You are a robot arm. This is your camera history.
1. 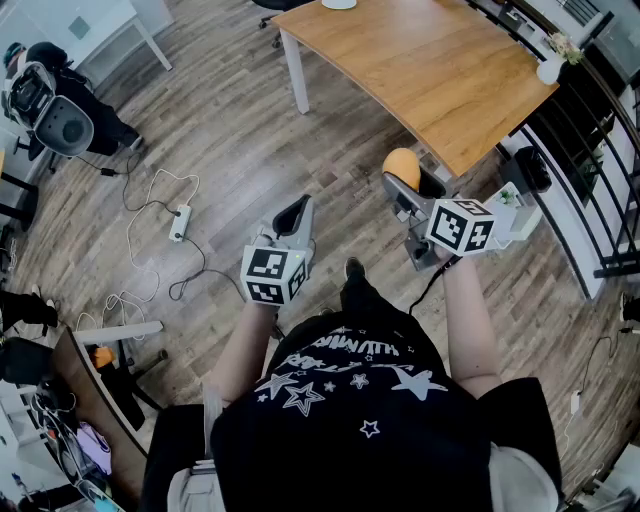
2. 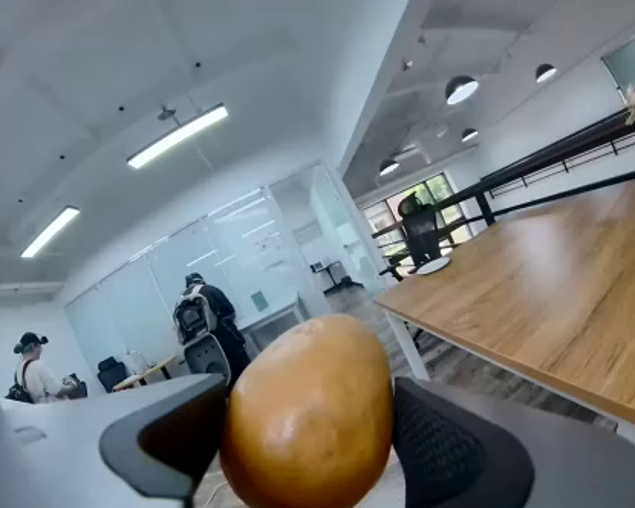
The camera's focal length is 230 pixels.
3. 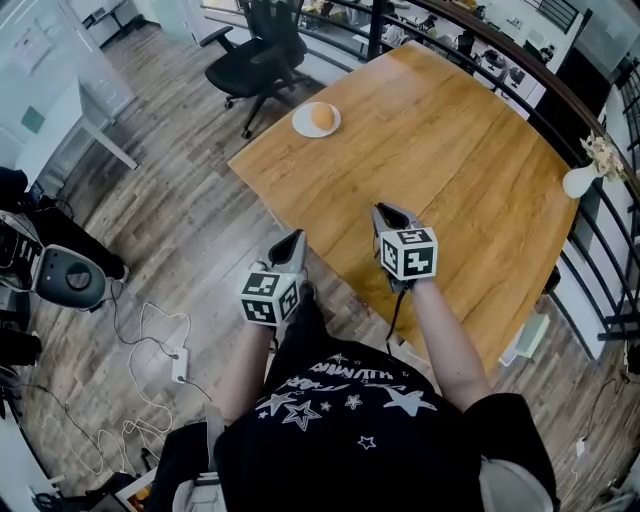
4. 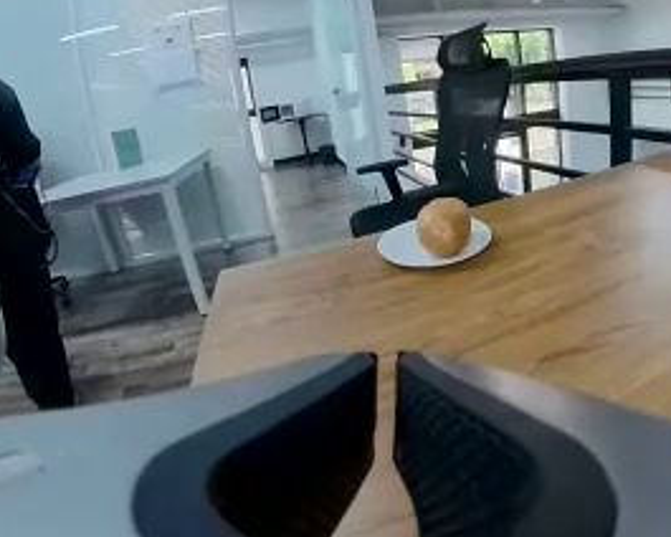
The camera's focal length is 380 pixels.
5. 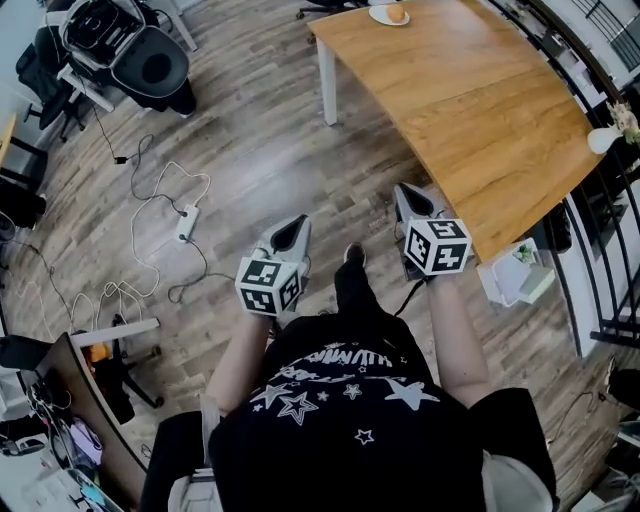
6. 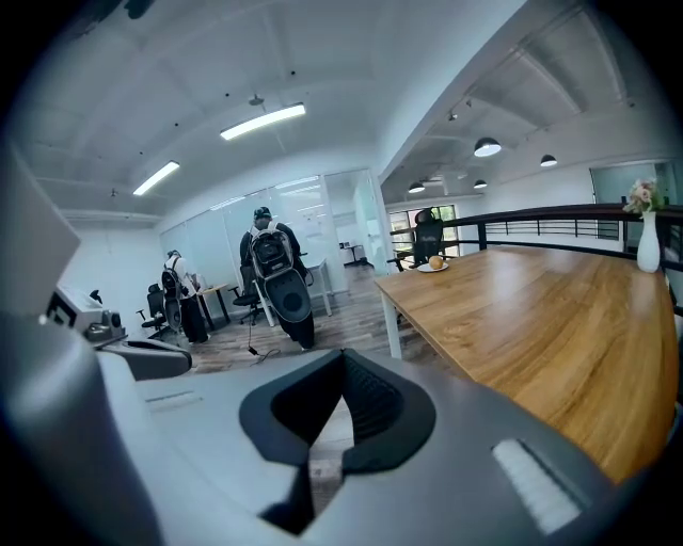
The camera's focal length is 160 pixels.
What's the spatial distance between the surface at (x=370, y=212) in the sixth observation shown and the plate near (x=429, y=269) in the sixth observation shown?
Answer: Straight line: 2.97 metres.
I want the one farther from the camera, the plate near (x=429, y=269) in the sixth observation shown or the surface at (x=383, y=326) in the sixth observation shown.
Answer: The surface at (x=383, y=326) in the sixth observation shown.
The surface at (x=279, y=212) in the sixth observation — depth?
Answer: Maybe 2.91 metres.
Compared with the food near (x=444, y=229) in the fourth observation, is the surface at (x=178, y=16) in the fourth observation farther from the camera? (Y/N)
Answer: Y.
